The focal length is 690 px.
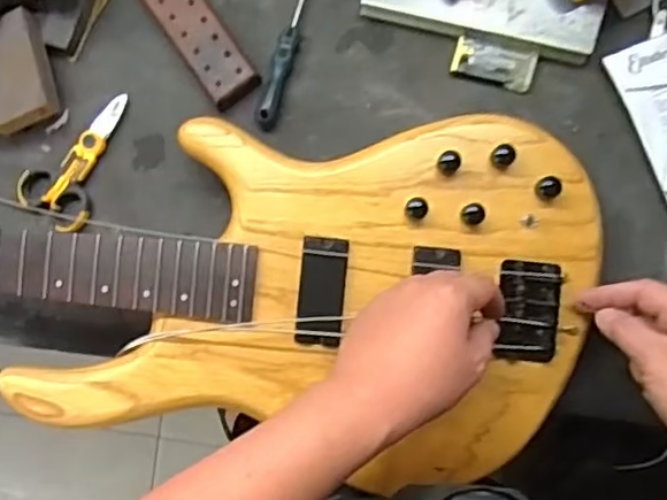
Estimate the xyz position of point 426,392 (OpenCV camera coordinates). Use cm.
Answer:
(5.7, 9.1, 45.2)

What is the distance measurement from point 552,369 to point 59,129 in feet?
1.649

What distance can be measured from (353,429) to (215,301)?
0.197m

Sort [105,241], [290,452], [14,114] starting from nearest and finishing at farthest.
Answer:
[290,452], [105,241], [14,114]

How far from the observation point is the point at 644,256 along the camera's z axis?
2.113 feet

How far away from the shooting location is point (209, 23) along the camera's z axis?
2.118 feet

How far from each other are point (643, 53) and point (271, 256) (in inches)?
14.11

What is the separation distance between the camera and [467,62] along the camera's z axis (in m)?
0.649

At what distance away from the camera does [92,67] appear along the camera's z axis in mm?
676

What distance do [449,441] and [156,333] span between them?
25.8 cm

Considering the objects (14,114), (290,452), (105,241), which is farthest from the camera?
(14,114)

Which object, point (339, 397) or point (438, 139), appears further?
point (438, 139)

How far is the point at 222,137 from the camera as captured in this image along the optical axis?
0.587 metres

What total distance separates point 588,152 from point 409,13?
0.661ft

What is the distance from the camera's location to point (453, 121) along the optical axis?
0.602 m

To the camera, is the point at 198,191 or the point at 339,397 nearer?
the point at 339,397

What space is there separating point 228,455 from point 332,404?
0.071 metres

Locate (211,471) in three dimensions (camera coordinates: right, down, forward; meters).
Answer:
(-0.071, 0.129, 0.392)

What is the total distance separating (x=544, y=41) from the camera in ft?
2.063

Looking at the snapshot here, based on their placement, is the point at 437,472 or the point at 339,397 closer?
the point at 339,397

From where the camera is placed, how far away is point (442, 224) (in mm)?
586

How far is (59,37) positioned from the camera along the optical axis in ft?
2.146

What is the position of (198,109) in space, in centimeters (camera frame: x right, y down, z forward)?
(-12.9, -13.1, 64.7)
